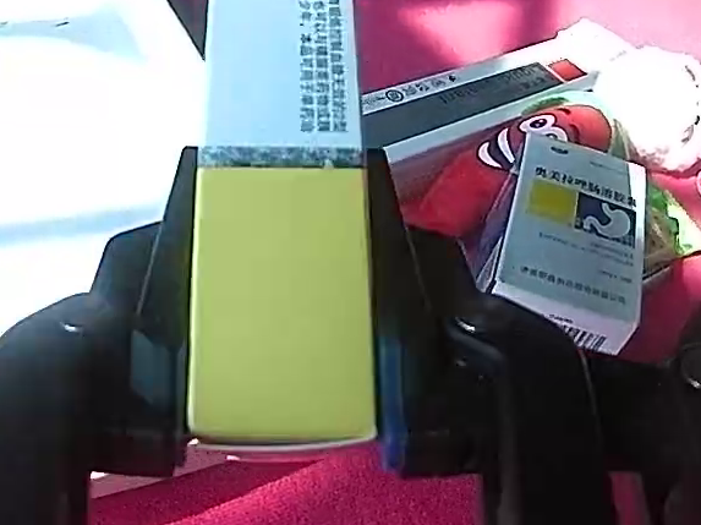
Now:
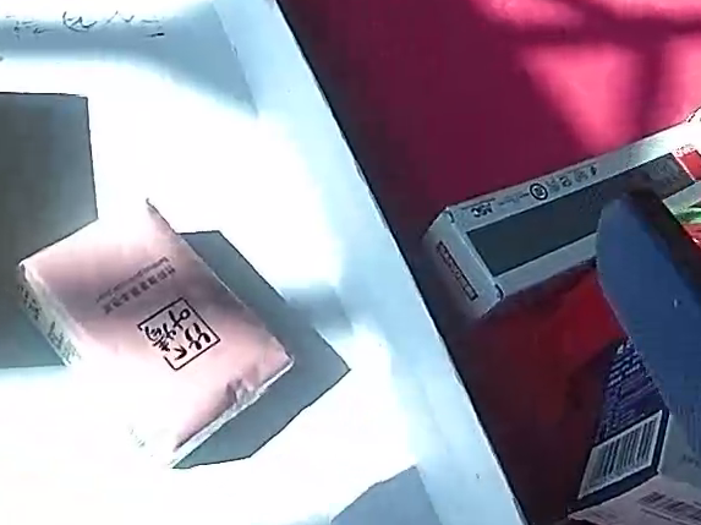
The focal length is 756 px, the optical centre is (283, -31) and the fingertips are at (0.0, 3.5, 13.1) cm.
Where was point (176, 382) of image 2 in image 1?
[63, 252]
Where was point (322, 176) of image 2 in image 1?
[198, 106]
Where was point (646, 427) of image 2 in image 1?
[499, 247]
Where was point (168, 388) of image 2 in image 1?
[54, 258]
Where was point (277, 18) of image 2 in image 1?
[159, 0]
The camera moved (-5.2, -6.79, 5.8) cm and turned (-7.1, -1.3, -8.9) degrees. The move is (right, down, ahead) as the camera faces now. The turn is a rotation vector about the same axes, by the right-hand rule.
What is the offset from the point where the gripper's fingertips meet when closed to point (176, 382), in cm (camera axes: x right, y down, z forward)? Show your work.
Match in image 1: (63, 252)
Lens distortion: too large to triangulate
Depth ~ 19.0 cm
Right of the camera ~ -3.0 cm
Down from the camera ~ 11.7 cm
From the fingertips = (right, down, depth) - fingertips = (-3.0, 11.7, 19.0) - (0.0, 3.5, 13.1) = (-3.0, 8.2, 5.9) cm
Between the fingers? no
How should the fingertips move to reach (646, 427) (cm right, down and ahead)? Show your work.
Match in image 1: (499, 247)
Lens distortion: too large to triangulate
Depth ~ 19.4 cm
Right of the camera ~ 12.0 cm
Down from the camera ~ 15.1 cm
From the fingertips = (right, down, depth) - fingertips = (12.0, 15.1, 19.4) - (0.0, 3.5, 13.1) = (12.0, 11.6, 6.3) cm
Between the fingers? no
